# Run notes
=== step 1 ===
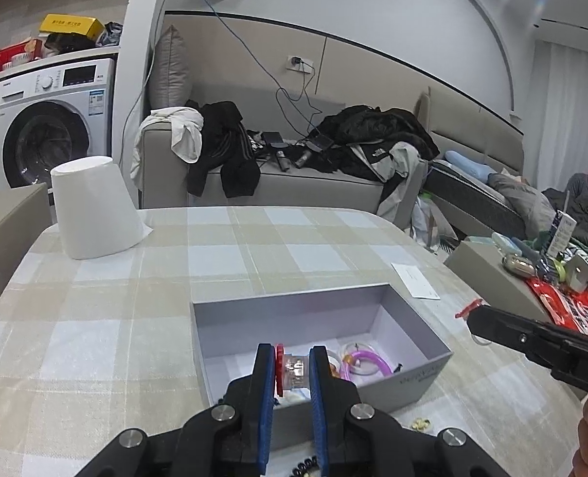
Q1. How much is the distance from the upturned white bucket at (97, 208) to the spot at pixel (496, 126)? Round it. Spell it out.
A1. three hundred twenty-three centimetres

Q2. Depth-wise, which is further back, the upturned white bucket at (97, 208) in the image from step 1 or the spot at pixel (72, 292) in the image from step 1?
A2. the upturned white bucket at (97, 208) in the image from step 1

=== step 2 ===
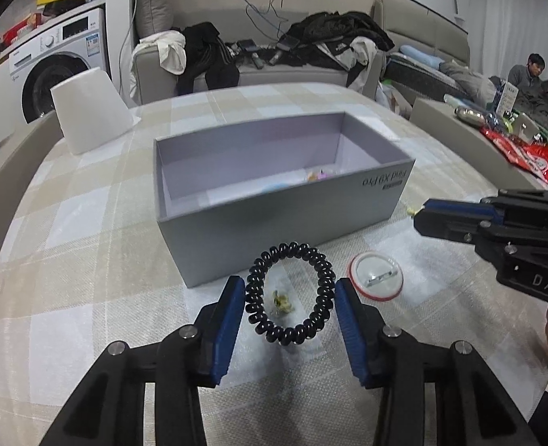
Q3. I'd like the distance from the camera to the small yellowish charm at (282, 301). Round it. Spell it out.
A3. fifteen centimetres

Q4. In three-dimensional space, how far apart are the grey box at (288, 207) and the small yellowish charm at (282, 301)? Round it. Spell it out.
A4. six centimetres

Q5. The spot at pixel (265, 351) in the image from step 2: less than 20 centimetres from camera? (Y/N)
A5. Y

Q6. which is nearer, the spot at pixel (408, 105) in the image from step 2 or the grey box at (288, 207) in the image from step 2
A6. the grey box at (288, 207) in the image from step 2

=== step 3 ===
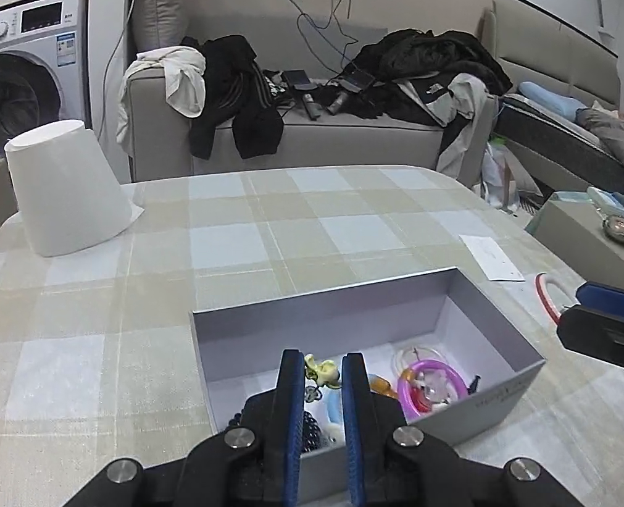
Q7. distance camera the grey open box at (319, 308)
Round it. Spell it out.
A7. twenty-three centimetres

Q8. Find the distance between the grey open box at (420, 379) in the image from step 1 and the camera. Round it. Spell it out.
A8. nineteen centimetres

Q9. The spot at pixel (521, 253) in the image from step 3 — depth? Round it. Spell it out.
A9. forty-one centimetres

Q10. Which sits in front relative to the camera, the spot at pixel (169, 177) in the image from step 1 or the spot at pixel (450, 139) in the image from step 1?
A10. the spot at pixel (169, 177) in the image from step 1

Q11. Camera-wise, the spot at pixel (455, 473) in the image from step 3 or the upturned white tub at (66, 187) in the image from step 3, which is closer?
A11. the spot at pixel (455, 473) in the image from step 3

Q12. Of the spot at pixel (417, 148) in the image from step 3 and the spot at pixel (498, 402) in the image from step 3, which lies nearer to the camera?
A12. the spot at pixel (498, 402) in the image from step 3

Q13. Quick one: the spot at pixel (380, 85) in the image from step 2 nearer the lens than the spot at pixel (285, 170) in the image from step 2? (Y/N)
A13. N

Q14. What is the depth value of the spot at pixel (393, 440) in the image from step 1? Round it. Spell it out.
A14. six centimetres

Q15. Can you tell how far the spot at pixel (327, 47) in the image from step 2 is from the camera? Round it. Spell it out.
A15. one hundred fifteen centimetres

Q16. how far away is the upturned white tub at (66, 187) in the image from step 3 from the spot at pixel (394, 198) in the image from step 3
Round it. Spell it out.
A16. forty centimetres

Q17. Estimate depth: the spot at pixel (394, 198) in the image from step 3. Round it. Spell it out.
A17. fifty centimetres

